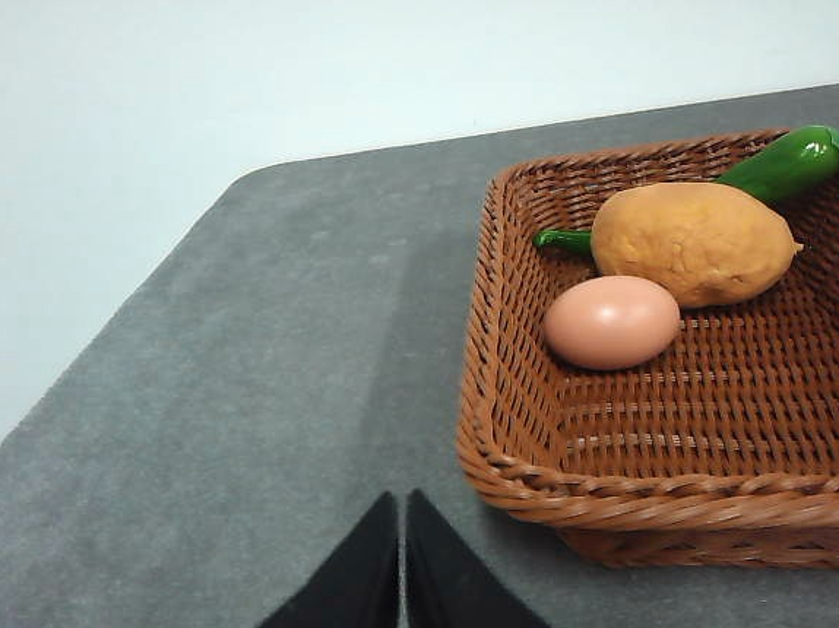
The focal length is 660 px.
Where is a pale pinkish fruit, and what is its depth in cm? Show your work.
Position in the image: (613, 322)
Edge pixels: (543, 323), (680, 323)
Size in pixels = 680 − 543 = 137 px
True size ≈ 6.0 cm
Distance from the camera = focal length × true size / size in pixels = 660 × 6.0 / 137 = 28.9 cm
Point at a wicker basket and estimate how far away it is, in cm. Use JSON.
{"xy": [510, 469], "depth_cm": 20.5}
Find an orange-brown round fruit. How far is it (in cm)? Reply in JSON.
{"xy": [690, 244], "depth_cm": 30.8}
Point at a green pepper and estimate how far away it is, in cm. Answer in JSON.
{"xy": [794, 159], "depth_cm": 34.2}
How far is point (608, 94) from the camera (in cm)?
67.6
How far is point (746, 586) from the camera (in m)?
0.225
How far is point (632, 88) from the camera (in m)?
0.671
